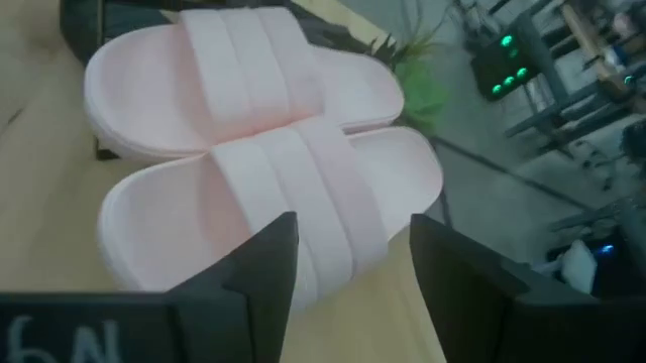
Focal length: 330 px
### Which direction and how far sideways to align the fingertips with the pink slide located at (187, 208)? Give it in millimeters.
75 to the left

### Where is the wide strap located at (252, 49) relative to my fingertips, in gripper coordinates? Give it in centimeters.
5 to the left / 6 up / 11 forward

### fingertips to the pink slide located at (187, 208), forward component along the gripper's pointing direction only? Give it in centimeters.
5

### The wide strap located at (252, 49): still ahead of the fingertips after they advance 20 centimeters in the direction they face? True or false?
false

